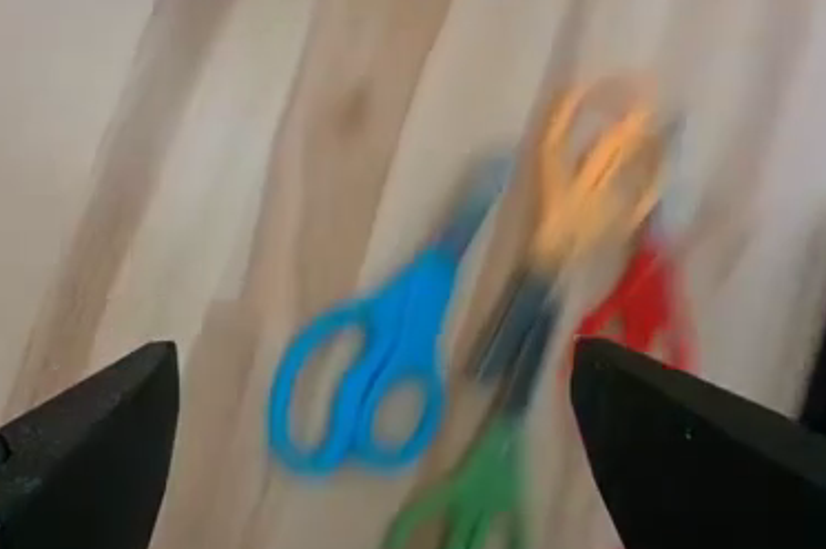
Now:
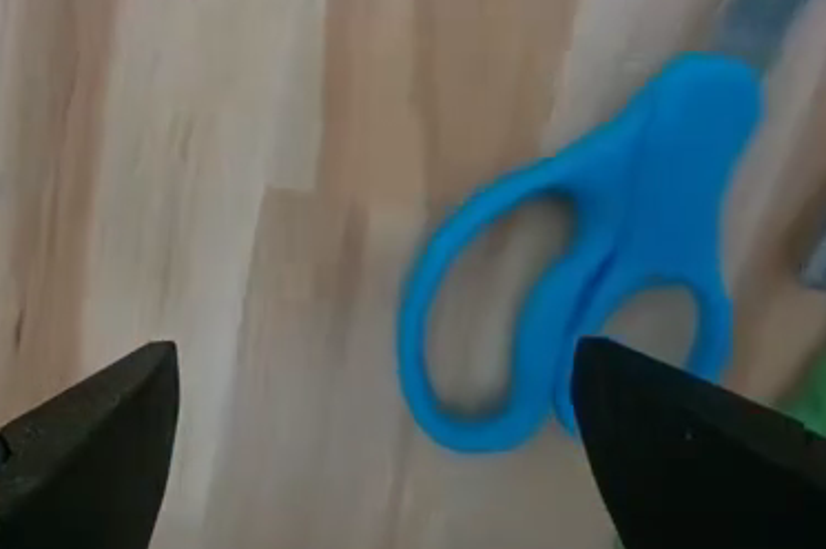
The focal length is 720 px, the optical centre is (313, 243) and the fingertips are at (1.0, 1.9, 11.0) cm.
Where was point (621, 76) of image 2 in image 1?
[392, 265]
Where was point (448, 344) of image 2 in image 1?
[297, 408]
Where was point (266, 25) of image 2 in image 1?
[227, 214]
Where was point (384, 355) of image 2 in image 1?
[259, 417]
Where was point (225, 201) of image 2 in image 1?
[188, 303]
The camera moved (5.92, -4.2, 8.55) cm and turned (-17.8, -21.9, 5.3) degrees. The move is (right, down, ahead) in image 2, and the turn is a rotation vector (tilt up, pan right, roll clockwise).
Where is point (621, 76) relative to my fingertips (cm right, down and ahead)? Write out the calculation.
Match in image 1: (392, 265)
Lens distortion: small
Corrected for the turn = (392, 265) rotated by (17.8, 21.9, -5.3) degrees = (702, -3)
Parallax in x = 702 − 621 = 81 px
Pixels from centre = 702 − 313 = 389 px
Depth = (focal length × move right − pixels from centre × move ahead) / parallax = (720 × 5.92 − 389 × 8.55) / 81 = (4262.4 − 3325.95) / 81 = 936.45 / 81 = 11.6 cm
Right of the camera = (x − centre x) × depth / focal length = (621 − 313) × 11.6 / 720 = 5.0 cm
Down from the camera = (y − centre y) × depth / focal length = (76 − 243) × 11.6 / 720 = -2.7 cm
Offset = (right, down, depth) − fingertips = (5.0, -2.7, 11.6) − (1.0, 1.9, 11.0) = (4.0, -4.6, 0.6) cm
Is that point where the fingertips would close? no
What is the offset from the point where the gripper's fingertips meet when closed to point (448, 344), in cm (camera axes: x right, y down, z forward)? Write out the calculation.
Match in image 1: (297, 408)
Lens distortion: small
Corrected for the turn = (297, 408) rotated by (17.8, 21.9, -5.3) degrees = (589, 170)
Parallax in y = 170 − 344 = -174 px
Pixels from centre = 170 − 243 = -73 px
Depth = (focal length × move down − pixels from centre × move ahead) / parallax = (720 × (-4.2) − (-73) × 8.55) / (-174) = (-3024 − (-624.15)) / (-174) = -2399.85 / (-174) = 13.8 cm
Right of the camera = (x − centre x) × depth / focal length = (448 − 313) × 13.8 / 720 = 2.6 cm
Down from the camera = (y − centre y) × depth / focal length = (344 − 243) × 13.8 / 720 = 1.9 cm
Offset = (right, down, depth) − fingertips = (2.6, 1.9, 13.8) − (1.0, 1.9, 11.0) = (1.6, 0.0, 2.8) cm
Is that point where the fingertips would close? no
